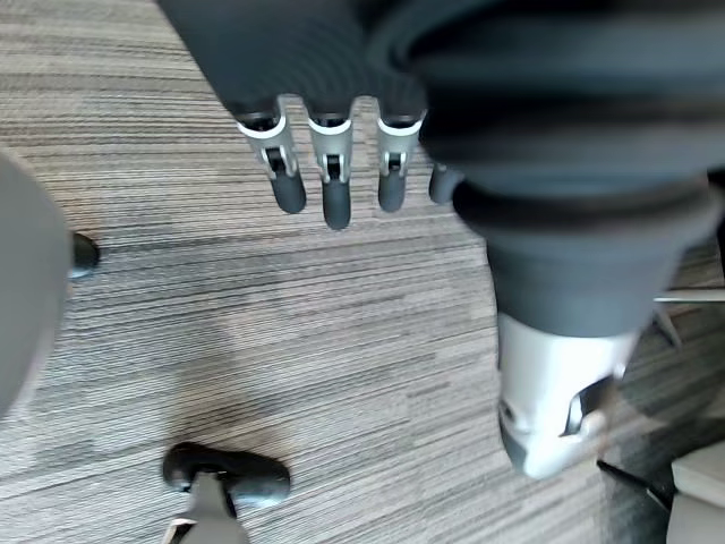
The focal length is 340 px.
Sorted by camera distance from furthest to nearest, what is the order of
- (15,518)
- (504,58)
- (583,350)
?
(15,518), (583,350), (504,58)

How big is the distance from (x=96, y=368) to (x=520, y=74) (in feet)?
1.895

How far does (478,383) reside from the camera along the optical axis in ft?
2.187

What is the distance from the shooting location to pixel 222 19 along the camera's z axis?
6.1 cm

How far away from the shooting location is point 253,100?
8.5cm

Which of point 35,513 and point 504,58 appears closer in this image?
point 504,58

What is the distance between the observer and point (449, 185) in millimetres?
147

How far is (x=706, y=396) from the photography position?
91.6cm

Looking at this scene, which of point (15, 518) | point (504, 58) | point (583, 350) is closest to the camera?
point (504, 58)

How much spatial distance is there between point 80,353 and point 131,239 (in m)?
0.162

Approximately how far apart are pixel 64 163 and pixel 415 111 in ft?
1.835

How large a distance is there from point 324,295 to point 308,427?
216 millimetres

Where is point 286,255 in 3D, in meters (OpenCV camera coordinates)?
(-0.139, -0.042, 0.552)

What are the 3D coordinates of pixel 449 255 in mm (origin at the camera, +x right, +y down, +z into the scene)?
(148, -51, 658)

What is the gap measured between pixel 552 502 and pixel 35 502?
35.27 inches

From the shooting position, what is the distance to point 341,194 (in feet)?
0.536

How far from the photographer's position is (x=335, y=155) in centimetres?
14.3

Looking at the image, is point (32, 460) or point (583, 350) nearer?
point (583, 350)

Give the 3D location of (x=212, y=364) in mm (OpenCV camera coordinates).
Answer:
(-235, 122, 504)

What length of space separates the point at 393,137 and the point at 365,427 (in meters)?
0.547

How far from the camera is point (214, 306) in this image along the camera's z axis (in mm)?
508

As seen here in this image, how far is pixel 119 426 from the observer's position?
459 mm

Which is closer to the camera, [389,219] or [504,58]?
[504,58]
